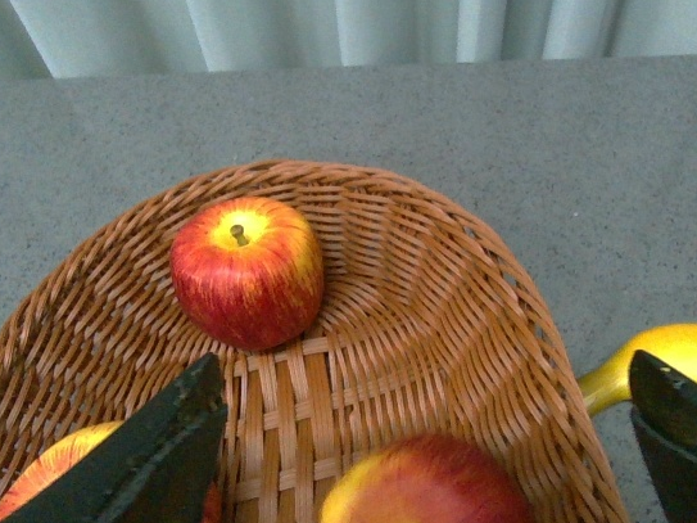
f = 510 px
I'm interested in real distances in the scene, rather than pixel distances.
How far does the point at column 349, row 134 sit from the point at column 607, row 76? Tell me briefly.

Somewhere around 238 mm.

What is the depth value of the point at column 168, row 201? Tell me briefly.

Depth: 275 mm.

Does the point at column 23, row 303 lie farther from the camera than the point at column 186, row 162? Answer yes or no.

No.

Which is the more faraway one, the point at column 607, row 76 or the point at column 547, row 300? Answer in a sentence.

The point at column 607, row 76 is further.

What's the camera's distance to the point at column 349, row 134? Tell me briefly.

Roughly 410 mm.

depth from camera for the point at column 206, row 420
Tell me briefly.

91 mm or so.

